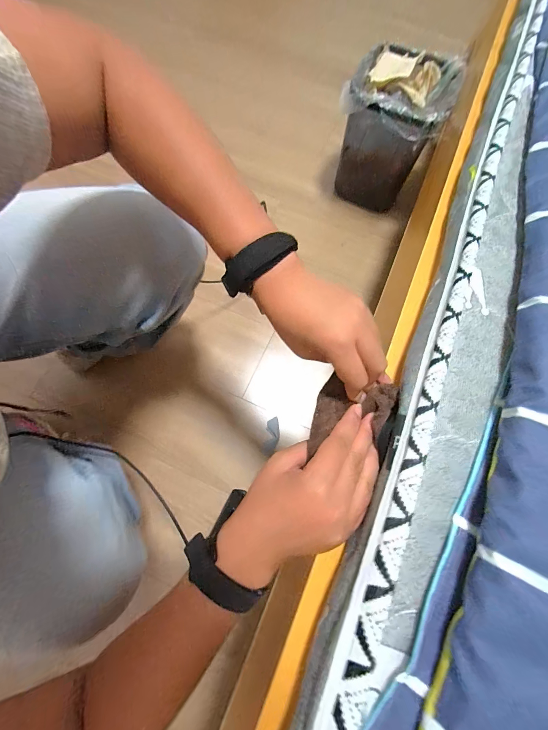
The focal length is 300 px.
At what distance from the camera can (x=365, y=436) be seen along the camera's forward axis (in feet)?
0.878

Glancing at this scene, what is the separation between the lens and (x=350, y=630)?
0.198 metres

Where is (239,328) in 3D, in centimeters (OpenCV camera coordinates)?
(-8.5, -9.2, 74.7)

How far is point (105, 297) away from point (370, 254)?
689 millimetres

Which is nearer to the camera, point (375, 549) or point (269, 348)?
point (375, 549)

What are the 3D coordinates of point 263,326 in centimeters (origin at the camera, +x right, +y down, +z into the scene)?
(-2.6, -9.5, 74.3)

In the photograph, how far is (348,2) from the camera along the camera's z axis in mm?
1087

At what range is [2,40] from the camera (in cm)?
16.2

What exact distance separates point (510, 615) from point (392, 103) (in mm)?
818

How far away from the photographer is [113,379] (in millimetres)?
716

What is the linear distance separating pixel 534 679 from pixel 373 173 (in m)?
0.916

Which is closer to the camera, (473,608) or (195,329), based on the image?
(473,608)

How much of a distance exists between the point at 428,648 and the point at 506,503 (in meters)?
0.104

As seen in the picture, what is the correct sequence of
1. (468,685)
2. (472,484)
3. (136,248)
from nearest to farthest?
(468,685)
(472,484)
(136,248)

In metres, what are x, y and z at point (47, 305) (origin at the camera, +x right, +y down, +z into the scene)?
(-0.273, -0.071, 0.361)

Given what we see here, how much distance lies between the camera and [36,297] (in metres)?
0.351

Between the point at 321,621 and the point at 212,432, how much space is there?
49.4 cm

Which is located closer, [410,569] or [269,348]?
[410,569]

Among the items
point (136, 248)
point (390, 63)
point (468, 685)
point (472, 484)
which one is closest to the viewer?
point (468, 685)

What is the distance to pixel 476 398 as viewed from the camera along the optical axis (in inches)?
9.78

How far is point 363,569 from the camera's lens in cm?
21.1

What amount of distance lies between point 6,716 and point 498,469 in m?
0.421

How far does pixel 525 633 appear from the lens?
6.73 inches
